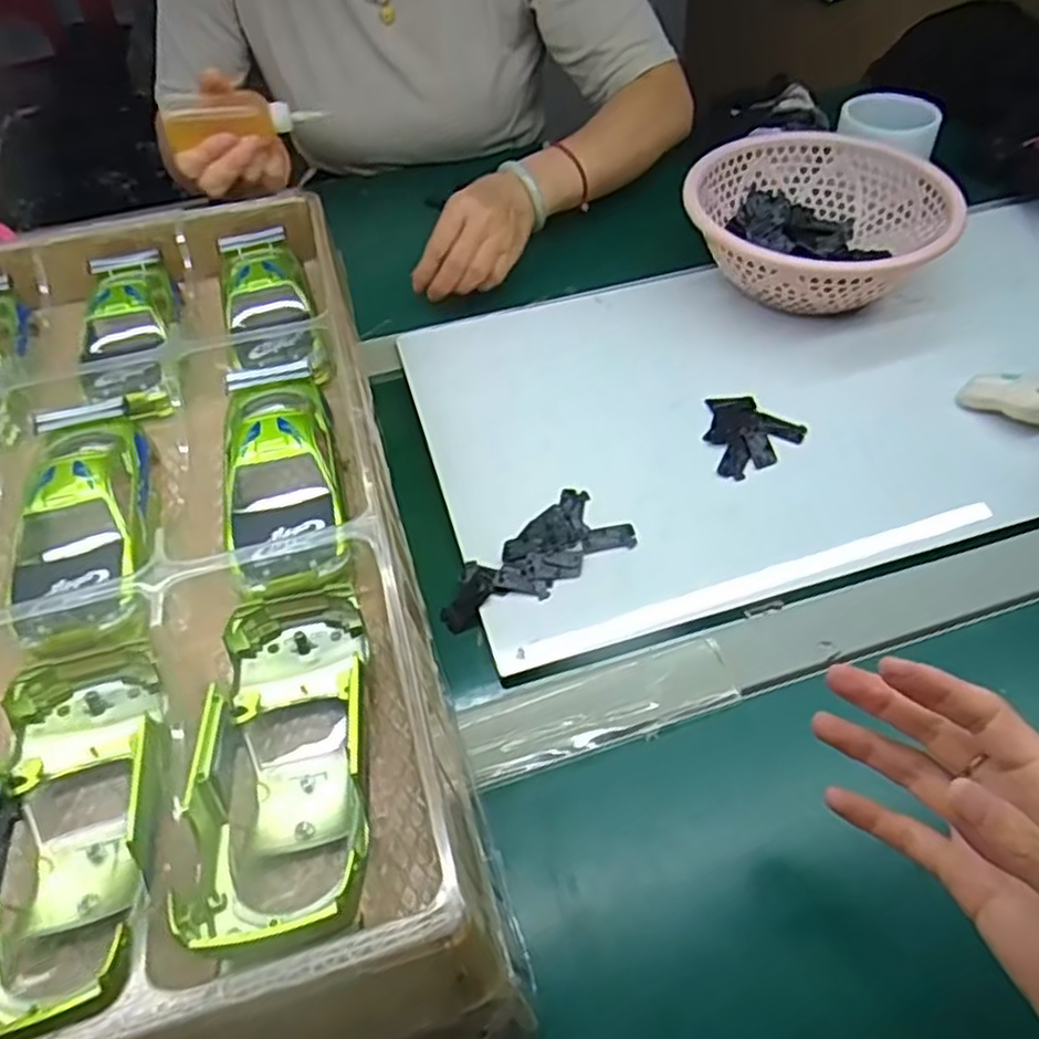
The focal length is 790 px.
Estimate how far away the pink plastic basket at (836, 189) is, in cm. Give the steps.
Opposite edges: (684, 208), (966, 208)
Actual size ~ 22.9 cm
Size in pixels = 966 - 684 = 282 px
Distance from the camera = focal length * actual size / size in pixels = 790 * 22.9 / 282 = 64.2 cm
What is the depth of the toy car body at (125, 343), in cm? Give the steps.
Opposite edges: (139, 251), (135, 418)
Actual size ~ 9.4 cm
Size in pixels = sqrt((139 - 135)**2 + (418 - 251)**2) = 167 px
Distance from the camera = focal length * actual size / size in pixels = 790 * 9.4 / 167 = 44.5 cm
